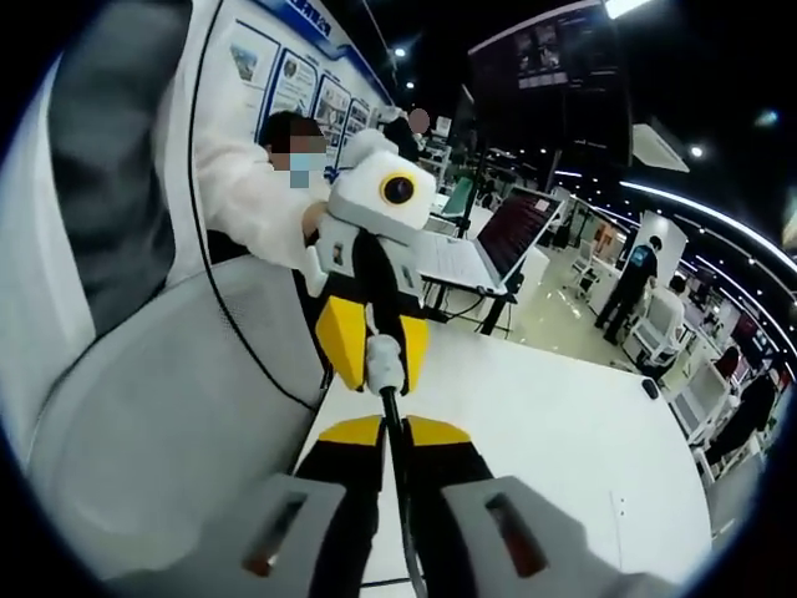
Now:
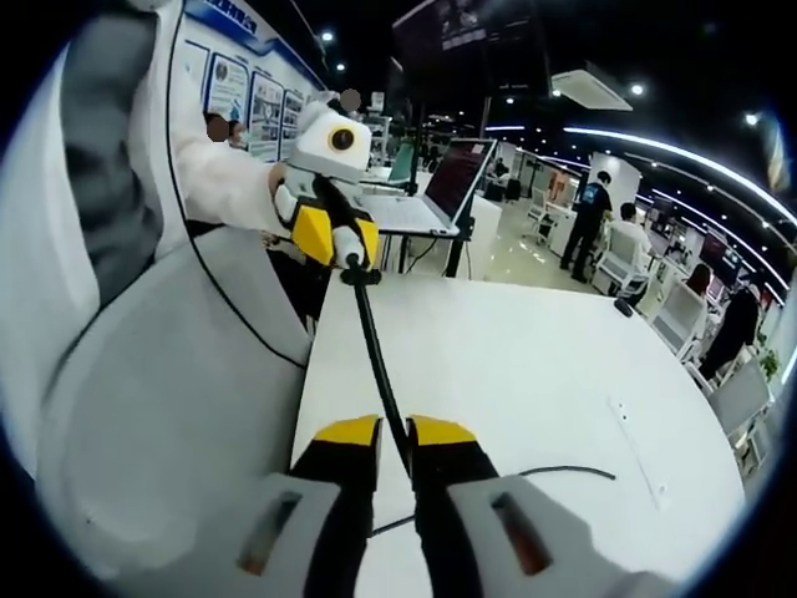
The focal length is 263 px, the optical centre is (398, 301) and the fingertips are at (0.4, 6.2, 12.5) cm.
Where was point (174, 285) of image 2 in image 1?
[185, 318]
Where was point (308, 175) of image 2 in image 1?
[349, 229]
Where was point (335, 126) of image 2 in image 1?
[391, 172]
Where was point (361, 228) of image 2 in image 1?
[405, 332]
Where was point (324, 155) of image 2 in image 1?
[373, 206]
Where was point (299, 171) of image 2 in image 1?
[339, 223]
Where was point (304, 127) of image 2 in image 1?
[352, 164]
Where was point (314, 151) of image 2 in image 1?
[361, 200]
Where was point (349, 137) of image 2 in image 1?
[407, 188]
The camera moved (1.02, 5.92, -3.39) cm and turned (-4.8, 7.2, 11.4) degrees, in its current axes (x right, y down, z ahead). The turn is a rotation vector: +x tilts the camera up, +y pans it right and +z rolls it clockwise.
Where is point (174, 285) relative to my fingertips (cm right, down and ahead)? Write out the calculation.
In image 1: (185, 318)
Lens distortion: too large to triangulate
Estimated depth ≈ 20.0 cm
Right of the camera ≈ -23.2 cm
Down from the camera ≈ -1.6 cm
Offset = (right, down, depth) − fingertips = (-23.2, -1.6, 20.0) − (0.4, 6.2, 12.5) = (-23.6, -7.8, 7.5) cm
Between the fingers? no
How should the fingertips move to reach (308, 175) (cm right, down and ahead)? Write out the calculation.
In image 1: (349, 229)
Lens distortion: too large to triangulate
Estimated depth ≈ 21.2 cm
Right of the camera ≈ -8.2 cm
Down from the camera ≈ -11.6 cm
Offset = (right, down, depth) − fingertips = (-8.2, -11.6, 21.2) − (0.4, 6.2, 12.5) = (-8.6, -17.8, 8.7) cm
Between the fingers? no
